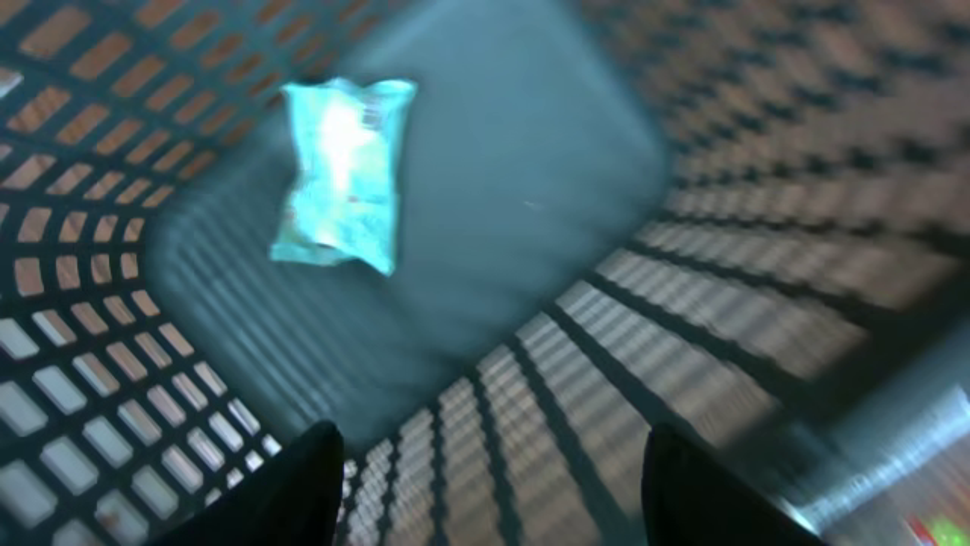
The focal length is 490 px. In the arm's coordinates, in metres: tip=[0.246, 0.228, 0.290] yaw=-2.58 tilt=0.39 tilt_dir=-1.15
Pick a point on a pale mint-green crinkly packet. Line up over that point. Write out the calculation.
Pale mint-green crinkly packet: pixel (338, 226)
Going straight down, the gripper lands at: (463, 294)
Gap right in the image ≈ -0.086 m
Gap up in the image ≈ 0.047 m
Image right, in the arm's axes = (cos(yaw), sin(yaw)) = (cos(-2.58), sin(-2.58)) = (-0.846, -0.533)
Image up, in the arm's axes = (-sin(yaw), cos(yaw)) = (0.533, -0.846)
Move = gap right × image right + gap up × image up = -0.086 × (-0.846, -0.533) + 0.047 × (0.533, -0.846) = (0.098, 0.006) m
Goal = tip + move = (0.246, 0.228) + (0.098, 0.006) = (0.344, 0.234) m
Distance to move = √(0.098² + 0.006²) = 0.098 m
Already lined up (within 0.02 m)? 0.098 ≥ 0.02, so no
